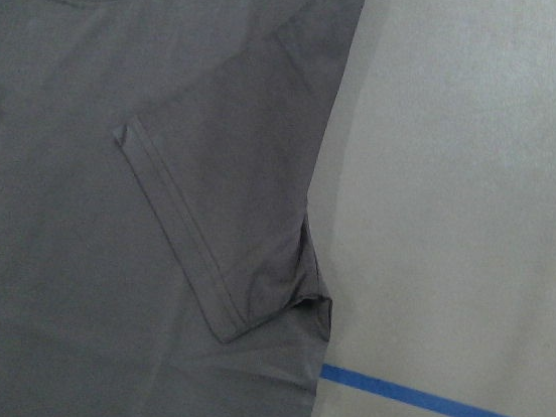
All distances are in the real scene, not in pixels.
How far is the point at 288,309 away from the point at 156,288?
95 mm

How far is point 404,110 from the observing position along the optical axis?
12.22 inches

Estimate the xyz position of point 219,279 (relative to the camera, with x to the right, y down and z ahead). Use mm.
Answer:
(-40, 48, 314)

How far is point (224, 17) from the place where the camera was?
0.345 meters

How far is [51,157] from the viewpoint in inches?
14.06

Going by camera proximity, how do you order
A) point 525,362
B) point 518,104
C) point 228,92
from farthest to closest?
point 228,92 > point 518,104 > point 525,362

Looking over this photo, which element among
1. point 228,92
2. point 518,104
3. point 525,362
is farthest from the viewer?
point 228,92

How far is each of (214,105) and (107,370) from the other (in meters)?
0.199

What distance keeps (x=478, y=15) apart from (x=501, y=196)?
0.124 m

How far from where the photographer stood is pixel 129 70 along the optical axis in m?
0.355

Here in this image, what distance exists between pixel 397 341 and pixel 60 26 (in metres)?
0.343

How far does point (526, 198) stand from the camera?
0.287 metres

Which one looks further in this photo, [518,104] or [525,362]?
[518,104]

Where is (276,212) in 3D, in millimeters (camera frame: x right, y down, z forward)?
(-1, 2, 311)

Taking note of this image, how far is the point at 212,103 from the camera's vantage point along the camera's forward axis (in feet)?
1.103

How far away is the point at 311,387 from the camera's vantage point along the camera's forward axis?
0.955 ft

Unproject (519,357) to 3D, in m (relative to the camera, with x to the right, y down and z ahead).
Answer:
(0.146, 0.090, 0.275)

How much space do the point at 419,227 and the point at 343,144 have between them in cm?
7.5

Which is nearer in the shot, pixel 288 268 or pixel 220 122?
pixel 288 268

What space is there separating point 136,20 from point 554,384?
0.378m

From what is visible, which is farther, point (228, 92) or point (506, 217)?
point (228, 92)

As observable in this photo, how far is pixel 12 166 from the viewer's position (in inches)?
14.28

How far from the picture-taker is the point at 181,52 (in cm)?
34.8
